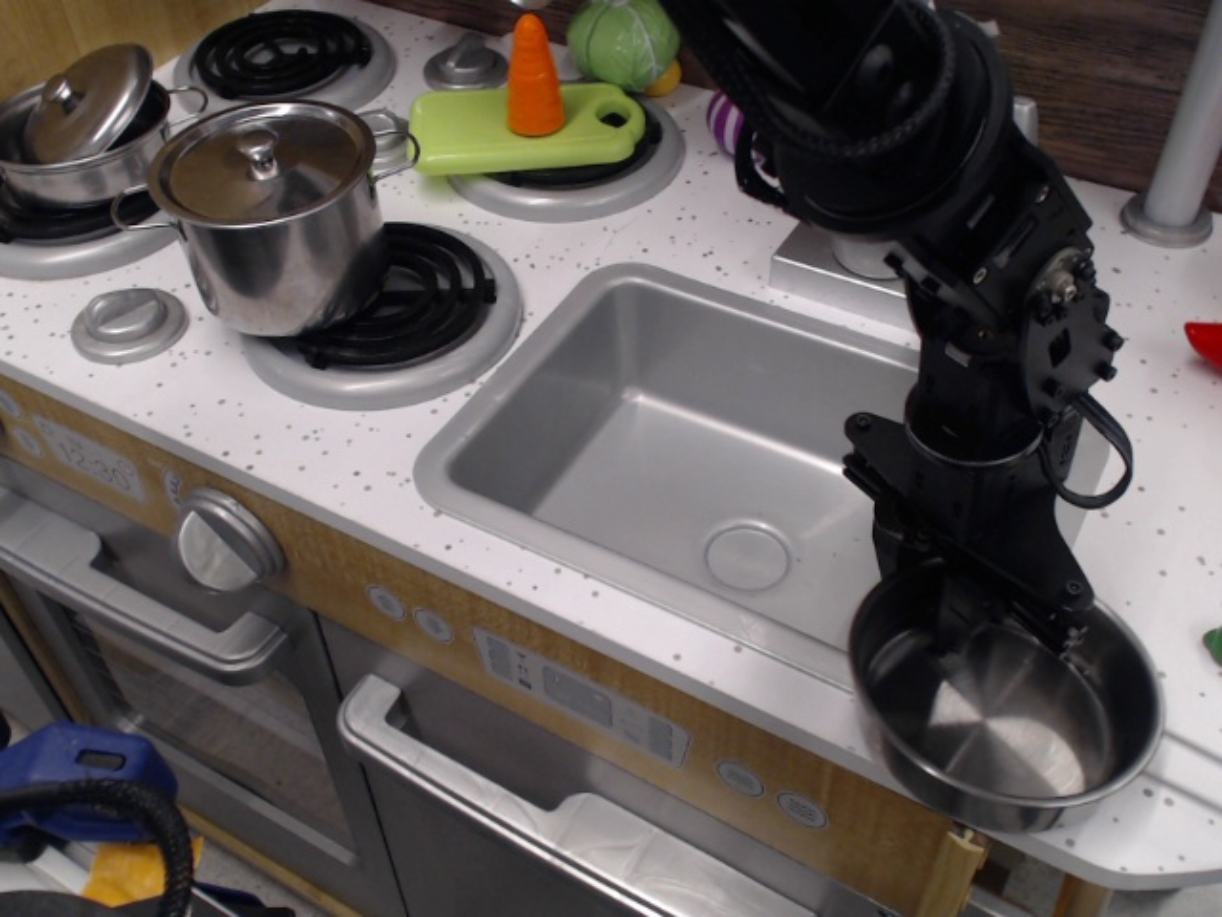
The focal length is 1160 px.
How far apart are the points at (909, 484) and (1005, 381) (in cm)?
7.9
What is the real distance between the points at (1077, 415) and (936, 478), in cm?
4.7
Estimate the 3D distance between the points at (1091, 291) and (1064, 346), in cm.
2.1
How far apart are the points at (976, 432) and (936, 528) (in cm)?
5.1
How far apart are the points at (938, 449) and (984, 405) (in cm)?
2.1
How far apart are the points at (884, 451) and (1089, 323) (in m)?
0.10
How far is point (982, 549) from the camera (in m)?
0.37
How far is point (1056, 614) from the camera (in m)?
0.36
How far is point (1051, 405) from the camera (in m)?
0.33
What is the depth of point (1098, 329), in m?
0.32
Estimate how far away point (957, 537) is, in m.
0.37
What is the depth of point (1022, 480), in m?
0.36
